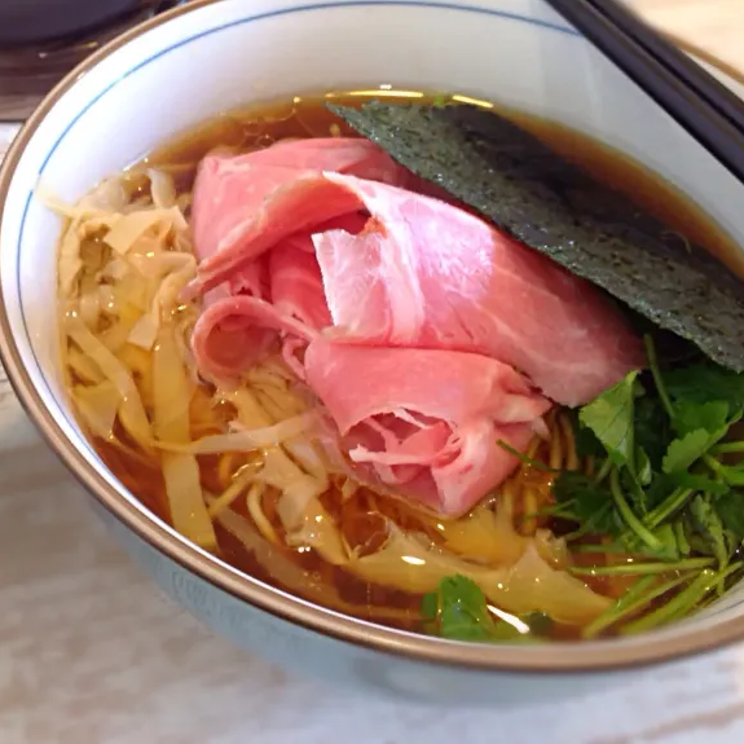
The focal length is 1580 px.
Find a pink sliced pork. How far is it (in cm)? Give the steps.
Pixel: (436, 281)
Edges: (196, 223), (638, 359)
Apparent size = √((638 - 196)² + (359 - 223)²) = 462 px
Physical size ≈ 10.0 cm
Distance from the camera = focal length · physical size / apparent size = 1580 · 10.0 / 462 = 34.2 cm
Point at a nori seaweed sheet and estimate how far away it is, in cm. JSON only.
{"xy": [575, 221], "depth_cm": 36.4}
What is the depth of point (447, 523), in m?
0.334
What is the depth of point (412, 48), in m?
0.398
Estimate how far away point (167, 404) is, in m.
0.354
